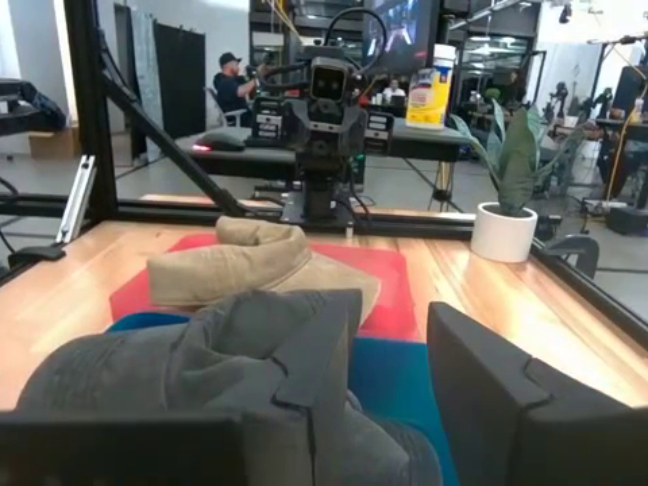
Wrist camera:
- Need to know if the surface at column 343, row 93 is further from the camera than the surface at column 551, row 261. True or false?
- False.
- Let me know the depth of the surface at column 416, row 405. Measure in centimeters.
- Around 33.5 cm.
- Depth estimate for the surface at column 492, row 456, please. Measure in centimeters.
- Around 6.9 cm.
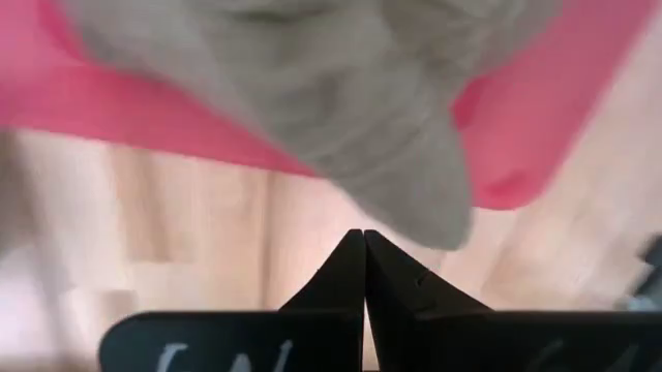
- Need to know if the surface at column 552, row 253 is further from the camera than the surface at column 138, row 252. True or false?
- True.
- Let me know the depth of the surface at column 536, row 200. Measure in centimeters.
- Around 24.8 cm.
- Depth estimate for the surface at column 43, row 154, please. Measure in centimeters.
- Around 19.1 cm.
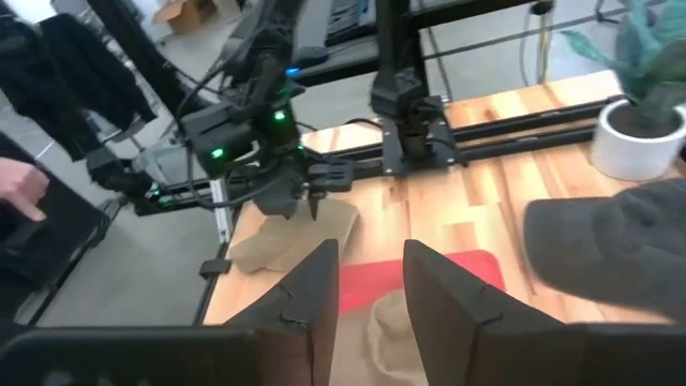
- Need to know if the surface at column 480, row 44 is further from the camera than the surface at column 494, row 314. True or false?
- True.
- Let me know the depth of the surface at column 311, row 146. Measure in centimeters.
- Around 77.8 cm.
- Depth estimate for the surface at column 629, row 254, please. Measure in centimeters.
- Around 38.1 cm.
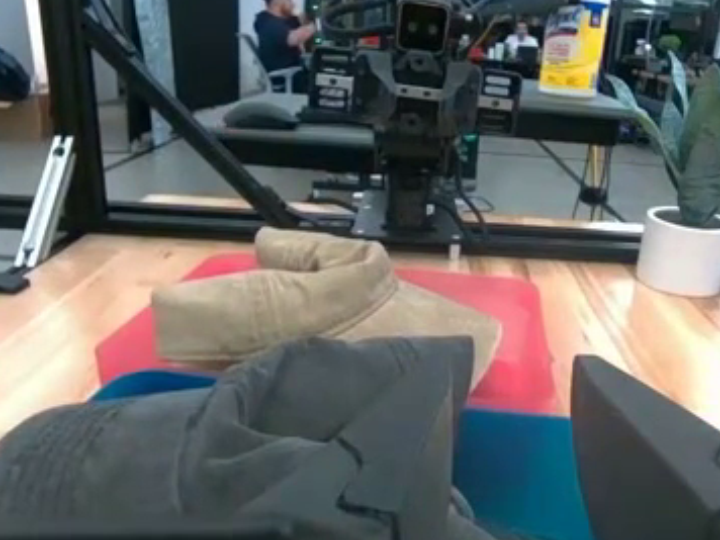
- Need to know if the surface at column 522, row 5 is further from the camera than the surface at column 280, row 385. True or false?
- True.
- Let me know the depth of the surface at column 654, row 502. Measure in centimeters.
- Around 6.9 cm.
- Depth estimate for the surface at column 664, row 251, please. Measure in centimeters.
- Around 66.0 cm.
